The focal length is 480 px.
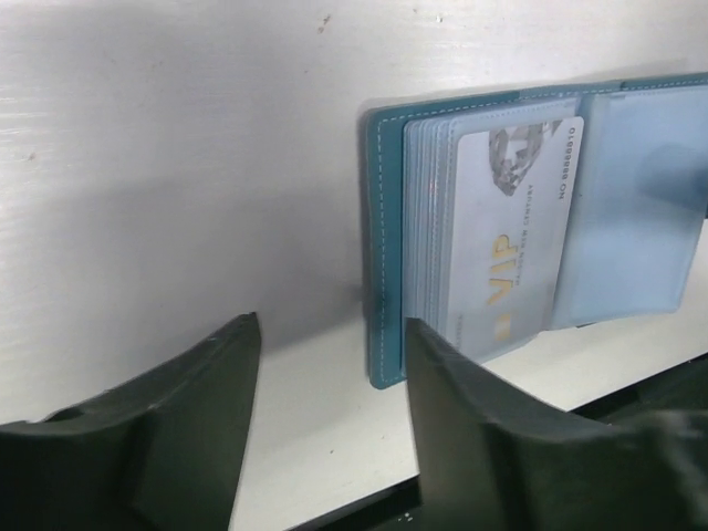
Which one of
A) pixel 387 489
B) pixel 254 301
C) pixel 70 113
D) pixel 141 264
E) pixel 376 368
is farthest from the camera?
pixel 387 489

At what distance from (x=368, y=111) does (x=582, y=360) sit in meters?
0.183

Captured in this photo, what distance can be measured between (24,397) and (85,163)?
0.070 metres

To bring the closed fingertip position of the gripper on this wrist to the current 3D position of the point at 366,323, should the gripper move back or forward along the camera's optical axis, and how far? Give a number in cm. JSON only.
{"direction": "forward", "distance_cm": 2.7}

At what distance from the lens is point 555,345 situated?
9.20 inches

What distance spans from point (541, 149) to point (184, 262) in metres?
0.118

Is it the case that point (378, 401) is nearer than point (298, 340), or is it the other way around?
point (298, 340)

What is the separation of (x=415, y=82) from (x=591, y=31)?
0.233 ft

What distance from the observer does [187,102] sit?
121mm

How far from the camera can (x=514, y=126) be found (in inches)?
5.83

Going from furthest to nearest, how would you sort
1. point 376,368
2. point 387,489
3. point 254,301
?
1. point 387,489
2. point 376,368
3. point 254,301

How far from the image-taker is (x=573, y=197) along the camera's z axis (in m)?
0.176

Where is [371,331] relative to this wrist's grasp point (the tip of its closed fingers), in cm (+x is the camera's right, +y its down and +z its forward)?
(1.3, 0.5, 2.4)

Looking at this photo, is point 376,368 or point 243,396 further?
point 376,368

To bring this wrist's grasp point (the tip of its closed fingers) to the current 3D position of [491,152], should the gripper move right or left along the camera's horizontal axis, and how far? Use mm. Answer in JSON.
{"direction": "right", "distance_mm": 48}

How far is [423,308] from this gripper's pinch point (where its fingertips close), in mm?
34

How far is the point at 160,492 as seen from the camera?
2.72 inches

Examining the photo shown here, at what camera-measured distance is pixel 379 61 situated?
138 millimetres

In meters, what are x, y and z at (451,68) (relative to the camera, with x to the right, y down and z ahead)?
(0.030, -0.061, 0.149)

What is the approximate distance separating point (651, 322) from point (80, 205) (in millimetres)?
278

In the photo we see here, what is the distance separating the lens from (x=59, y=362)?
133 mm

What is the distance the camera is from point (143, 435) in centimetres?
6.3

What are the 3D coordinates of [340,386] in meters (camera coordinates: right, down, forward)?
(-0.005, 0.046, 0.183)

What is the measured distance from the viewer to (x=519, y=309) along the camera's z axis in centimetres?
18.3

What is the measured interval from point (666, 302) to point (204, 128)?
20.1 cm

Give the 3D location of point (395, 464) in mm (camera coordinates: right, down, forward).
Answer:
(19, 91, 218)

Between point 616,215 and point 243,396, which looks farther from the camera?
point 616,215
